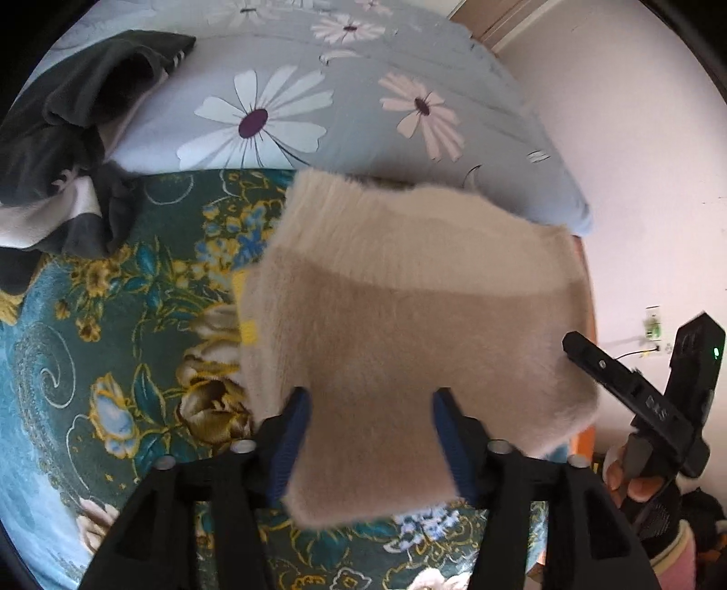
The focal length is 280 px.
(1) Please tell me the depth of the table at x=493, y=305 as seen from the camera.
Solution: Not found.
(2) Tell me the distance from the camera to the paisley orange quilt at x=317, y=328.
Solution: Paisley orange quilt not found.
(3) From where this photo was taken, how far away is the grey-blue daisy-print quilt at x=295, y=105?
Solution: Around 26.2 cm.
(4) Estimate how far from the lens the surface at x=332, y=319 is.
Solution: Around 14.8 cm.
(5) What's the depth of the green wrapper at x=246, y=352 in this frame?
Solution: Can't see any green wrapper.
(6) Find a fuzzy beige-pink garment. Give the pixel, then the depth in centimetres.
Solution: x=400, y=317, 16.3 cm
